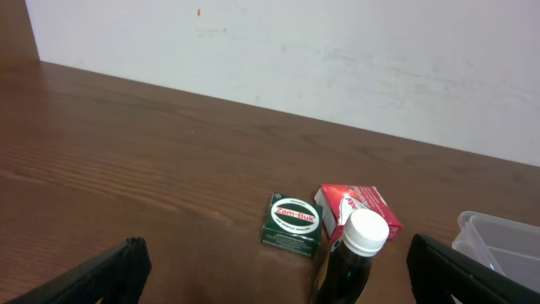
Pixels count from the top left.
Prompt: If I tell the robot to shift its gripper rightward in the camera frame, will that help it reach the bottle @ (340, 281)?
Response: yes

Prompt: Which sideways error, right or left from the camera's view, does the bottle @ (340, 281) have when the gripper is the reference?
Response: right

